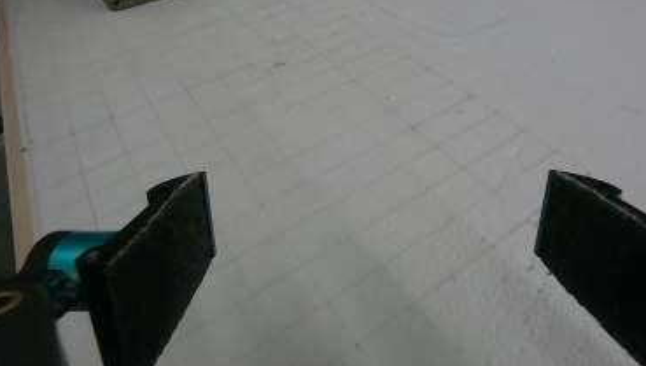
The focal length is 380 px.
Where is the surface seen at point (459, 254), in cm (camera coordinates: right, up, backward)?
(5.8, -3.0, -16.0)

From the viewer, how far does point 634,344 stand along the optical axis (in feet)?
0.226

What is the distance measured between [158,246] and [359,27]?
265mm

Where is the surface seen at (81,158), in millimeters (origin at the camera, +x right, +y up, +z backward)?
(-137, 14, -218)

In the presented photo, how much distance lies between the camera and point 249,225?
179mm

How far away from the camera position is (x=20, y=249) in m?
0.179

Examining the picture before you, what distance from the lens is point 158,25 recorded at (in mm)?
320

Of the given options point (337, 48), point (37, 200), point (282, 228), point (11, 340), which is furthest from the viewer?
point (337, 48)

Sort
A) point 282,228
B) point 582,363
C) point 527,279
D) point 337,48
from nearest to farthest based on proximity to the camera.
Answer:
point 582,363
point 527,279
point 282,228
point 337,48

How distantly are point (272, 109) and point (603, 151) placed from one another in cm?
18.4

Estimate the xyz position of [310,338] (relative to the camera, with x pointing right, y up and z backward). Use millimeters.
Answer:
(-4, -58, -142)

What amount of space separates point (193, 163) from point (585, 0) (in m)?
0.333

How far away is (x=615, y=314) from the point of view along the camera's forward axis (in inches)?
2.87

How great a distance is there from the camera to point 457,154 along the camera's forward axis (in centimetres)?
19.8

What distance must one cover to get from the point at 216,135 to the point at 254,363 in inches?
5.13

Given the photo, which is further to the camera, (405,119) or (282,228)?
(405,119)

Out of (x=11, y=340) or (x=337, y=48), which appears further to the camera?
(x=337, y=48)

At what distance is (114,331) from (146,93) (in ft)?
0.744

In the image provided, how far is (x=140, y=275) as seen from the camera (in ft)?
0.225

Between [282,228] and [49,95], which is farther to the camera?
[49,95]

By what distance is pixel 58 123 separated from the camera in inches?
9.46

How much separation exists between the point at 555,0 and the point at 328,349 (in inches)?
13.02

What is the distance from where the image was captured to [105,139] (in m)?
0.227
